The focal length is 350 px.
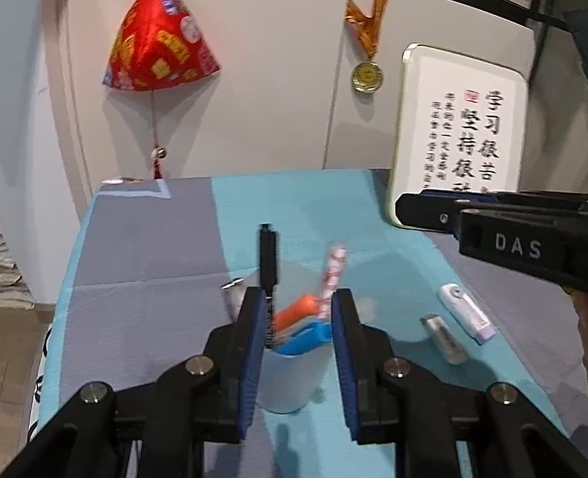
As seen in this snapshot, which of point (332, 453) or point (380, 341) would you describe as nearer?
point (380, 341)

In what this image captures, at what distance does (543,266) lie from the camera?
9.5 centimetres

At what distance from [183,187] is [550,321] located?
1.657 ft

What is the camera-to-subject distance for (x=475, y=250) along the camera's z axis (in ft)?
0.397

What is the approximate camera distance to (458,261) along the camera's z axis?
402 mm

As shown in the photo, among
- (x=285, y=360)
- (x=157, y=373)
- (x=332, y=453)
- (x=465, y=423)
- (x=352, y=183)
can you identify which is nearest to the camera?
(x=465, y=423)

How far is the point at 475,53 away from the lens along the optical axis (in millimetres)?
646

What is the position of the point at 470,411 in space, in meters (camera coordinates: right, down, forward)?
(0.040, 0.041, 0.068)

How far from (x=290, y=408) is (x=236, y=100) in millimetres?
555

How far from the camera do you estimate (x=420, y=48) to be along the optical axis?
1.247 ft

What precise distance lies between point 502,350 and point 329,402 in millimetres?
187

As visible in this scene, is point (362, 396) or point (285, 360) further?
point (285, 360)

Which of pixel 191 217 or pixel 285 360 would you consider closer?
pixel 285 360

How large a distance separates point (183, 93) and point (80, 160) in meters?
0.263

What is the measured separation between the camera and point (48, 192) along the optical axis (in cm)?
58.3

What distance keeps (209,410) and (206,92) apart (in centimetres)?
63.0

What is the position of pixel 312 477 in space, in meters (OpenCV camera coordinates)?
(0.012, 0.170, 0.209)

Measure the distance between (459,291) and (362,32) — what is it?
0.499 metres

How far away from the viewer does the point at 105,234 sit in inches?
14.81

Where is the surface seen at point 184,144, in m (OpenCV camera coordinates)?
(-0.218, -0.185, 0.661)

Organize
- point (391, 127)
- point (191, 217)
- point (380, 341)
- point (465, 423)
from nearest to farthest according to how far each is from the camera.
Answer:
point (465, 423), point (380, 341), point (191, 217), point (391, 127)

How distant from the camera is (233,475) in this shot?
205mm

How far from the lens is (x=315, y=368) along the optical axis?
0.684 ft
